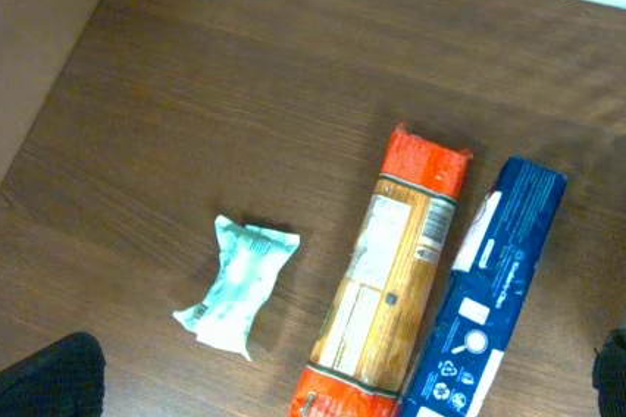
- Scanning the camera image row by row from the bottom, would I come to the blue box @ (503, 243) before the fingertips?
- No.
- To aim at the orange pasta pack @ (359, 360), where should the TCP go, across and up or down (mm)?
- Needs 8 millimetres left and 239 millimetres down to point at the orange pasta pack @ (359, 360).
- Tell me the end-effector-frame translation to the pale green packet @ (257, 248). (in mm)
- In the gripper frame, the offset from the fingertips to the pale green packet @ (257, 248) is 104 millimetres left, 175 millimetres down and 308 millimetres forward.
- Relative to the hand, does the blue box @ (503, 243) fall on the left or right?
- Looks like right.
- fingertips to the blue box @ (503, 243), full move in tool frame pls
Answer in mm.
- The TCP reaches the blue box @ (503, 243) after a tool-frame translation of 110 millimetres right, 138 millimetres down and 261 millimetres forward.
